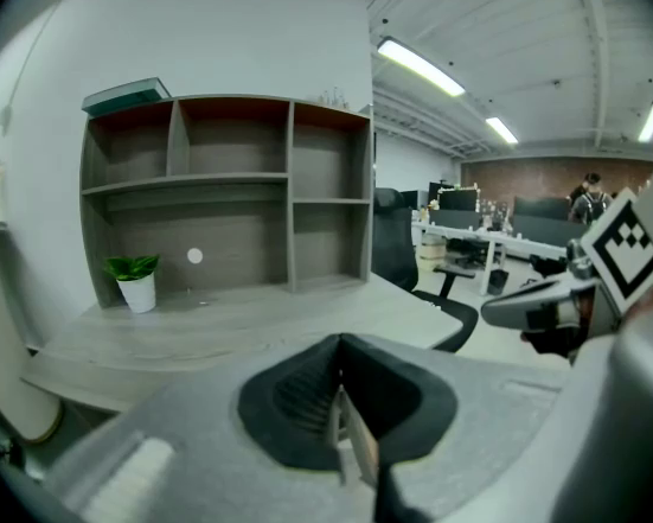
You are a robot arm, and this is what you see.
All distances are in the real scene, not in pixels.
1. Please compute the straight-line distance between the spot at (388,131) and the spot at (450,192).
Roughly 2.0 m in a straight line.
2. Quick one: depth of the spot at (426,289)?
2.0 m from the camera.
3. what's the gap in depth from the spot at (249,243) to the spot at (450,192)
Approximately 1.4 m.
4. Please report the distance between the lens and the spot at (356,350).
The spot at (356,350) sits about 0.1 m away.
5. How far is the spot at (416,171) from me, looking through this camera?
Estimated at 3.5 m.
6. Find the depth of the spot at (330,287).
Maybe 0.6 m.
7. What is the Euclidean distance between the spot at (416,171) and the spot at (426,289)?
Looks like 2.9 m.
